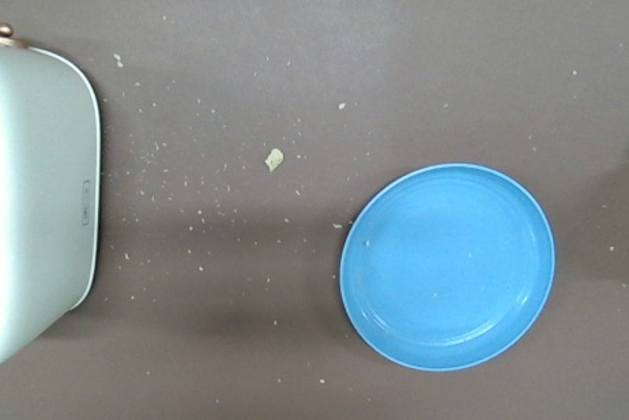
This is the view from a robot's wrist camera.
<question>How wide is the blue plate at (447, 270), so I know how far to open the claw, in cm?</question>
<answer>approx. 19.8 centimeters</answer>
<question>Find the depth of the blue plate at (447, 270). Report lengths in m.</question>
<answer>approx. 0.502 meters</answer>
